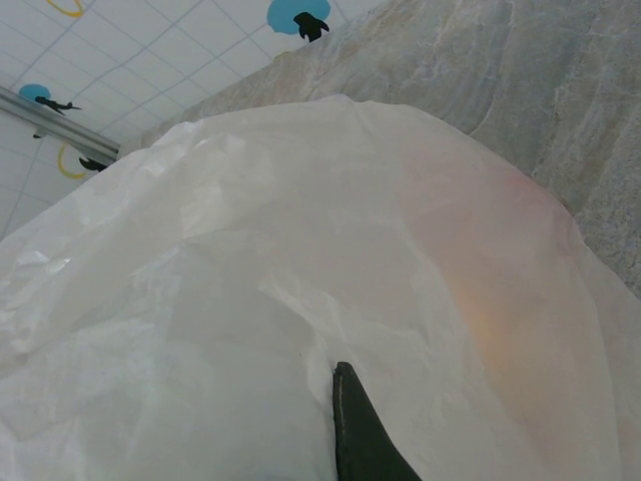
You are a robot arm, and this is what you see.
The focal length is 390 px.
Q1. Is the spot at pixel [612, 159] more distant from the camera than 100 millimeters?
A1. yep

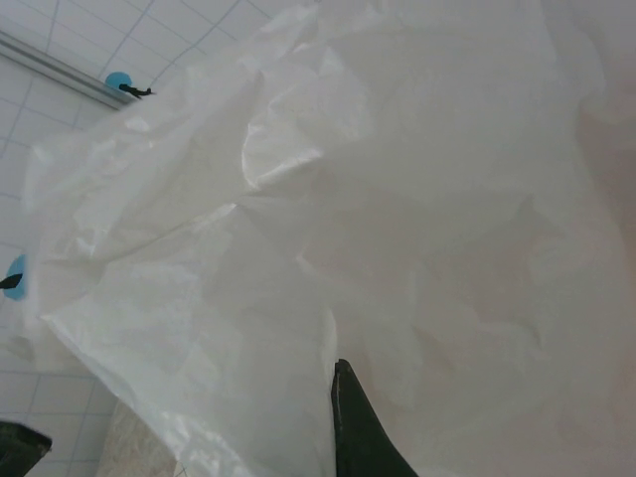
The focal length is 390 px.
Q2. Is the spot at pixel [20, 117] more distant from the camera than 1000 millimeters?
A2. nope

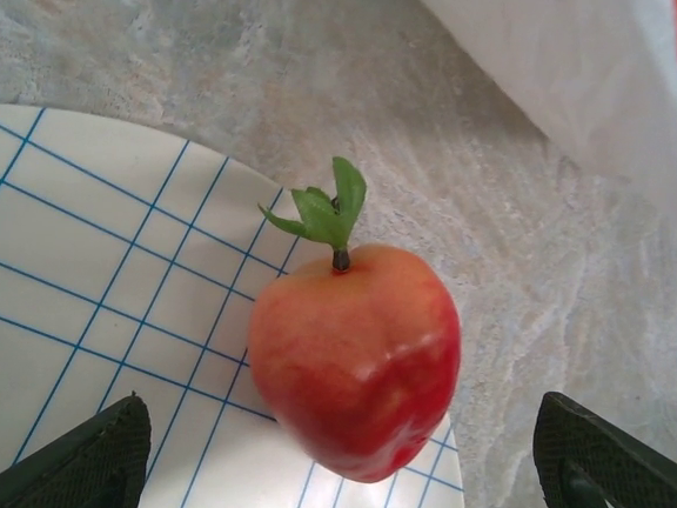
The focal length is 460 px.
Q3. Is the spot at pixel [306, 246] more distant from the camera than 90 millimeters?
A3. yep

